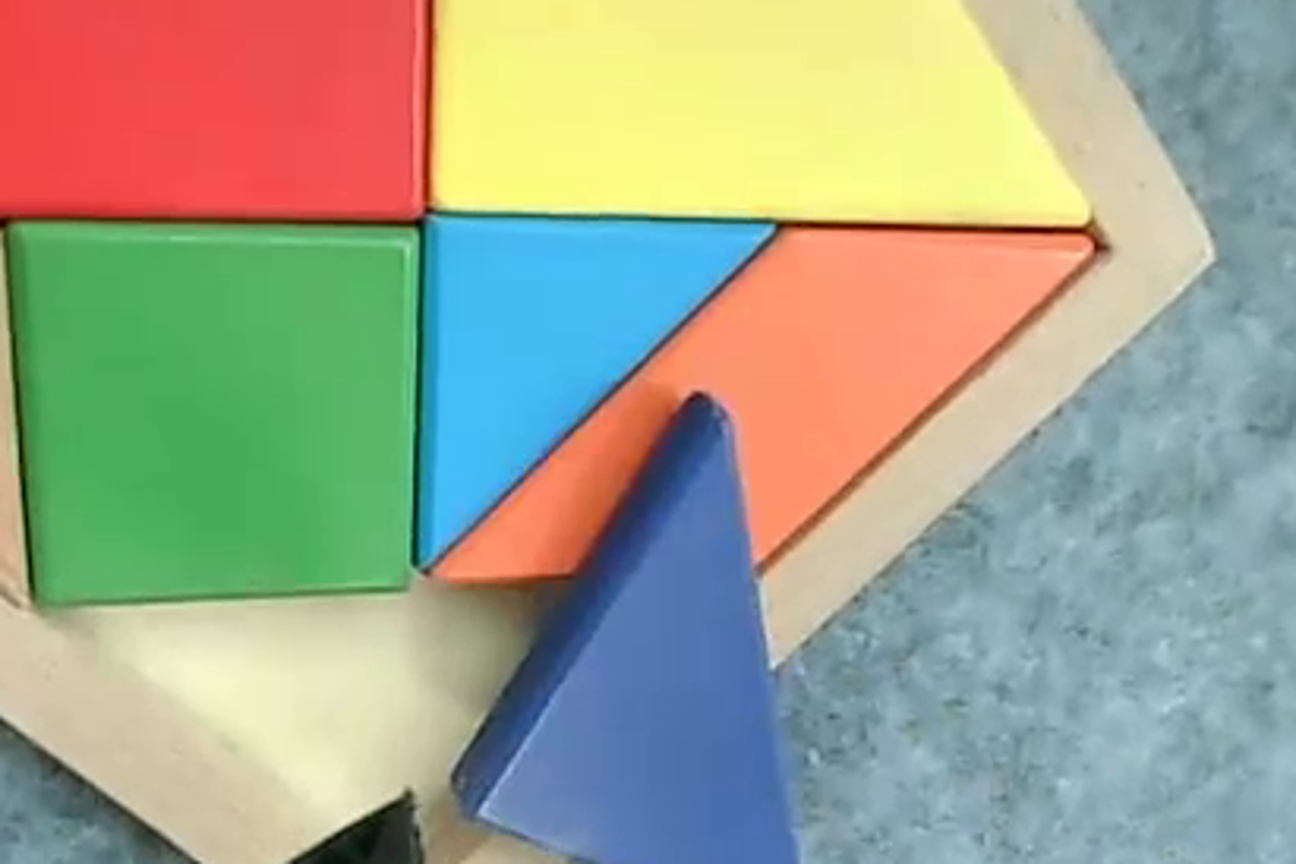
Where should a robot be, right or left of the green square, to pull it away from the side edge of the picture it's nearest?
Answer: right
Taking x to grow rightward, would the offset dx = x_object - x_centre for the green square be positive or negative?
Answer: negative
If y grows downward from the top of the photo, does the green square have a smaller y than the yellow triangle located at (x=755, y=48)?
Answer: no
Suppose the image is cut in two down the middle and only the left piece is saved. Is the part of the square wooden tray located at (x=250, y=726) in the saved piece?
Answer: yes
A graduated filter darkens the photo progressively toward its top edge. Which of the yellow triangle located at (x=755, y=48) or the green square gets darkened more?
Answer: the yellow triangle
